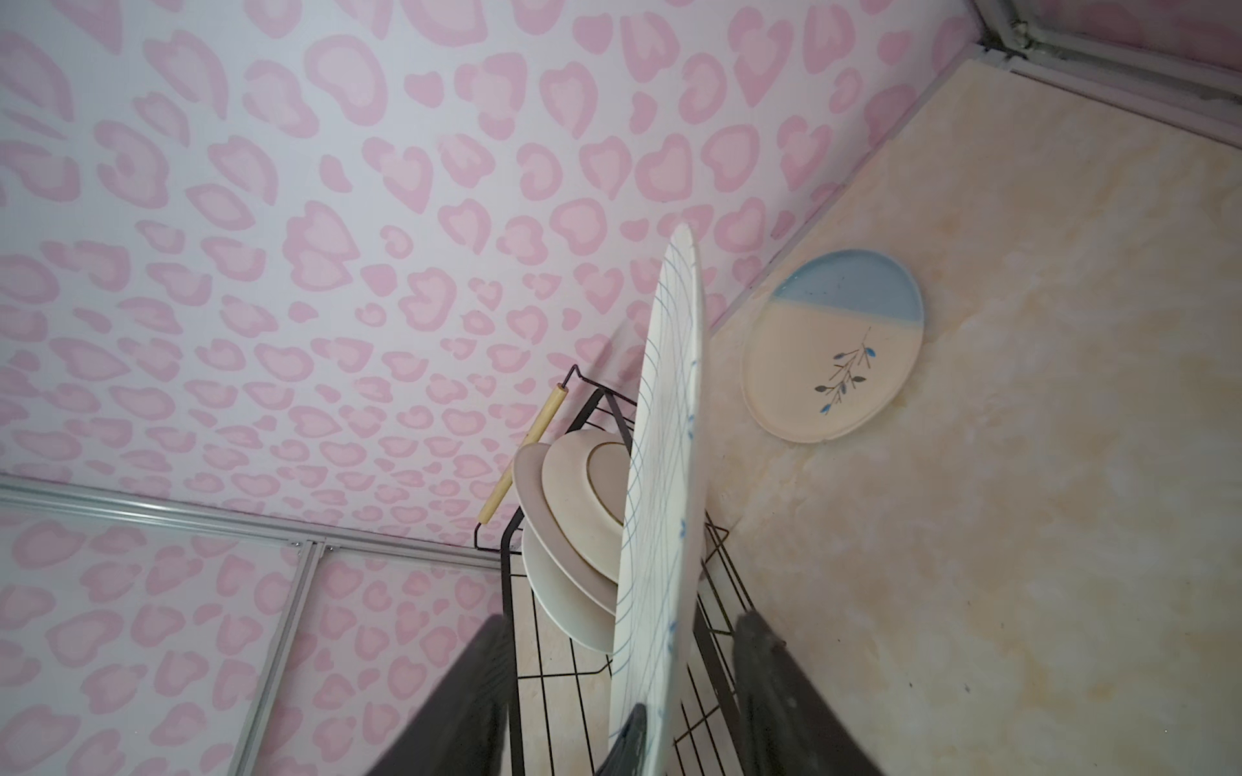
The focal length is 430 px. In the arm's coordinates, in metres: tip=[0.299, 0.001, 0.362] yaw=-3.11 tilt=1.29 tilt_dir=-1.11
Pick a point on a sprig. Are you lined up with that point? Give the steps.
Sprig: at (833, 356)
Where the gripper would land, going straight down: (682, 644)
Offset right in the image ≈ -0.075 m (measured parallel to the ground, though from here the point appears right of the landing spot)
Offset up in the image ≈ 0.277 m
Image right, in the arm's axes = (cos(yaw), sin(yaw)) = (cos(-3.11), sin(-3.11)) = (-1.000, -0.032)
Image up, in the arm's axes = (-sin(yaw), cos(yaw)) = (0.032, -1.000)
Move = offset right × image right + offset up × image up = -0.075 × (-1.000, -0.032) + 0.277 × (0.032, -1.000) = (0.084, -0.275) m
Goal = tip + move = (0.299, 0.001) + (0.084, -0.275) = (0.383, -0.274) m
Length of the move = √(0.084² + (-0.275)²) = 0.288 m
Lined up (within 0.02 m)? 0.288 ≥ 0.02, so no
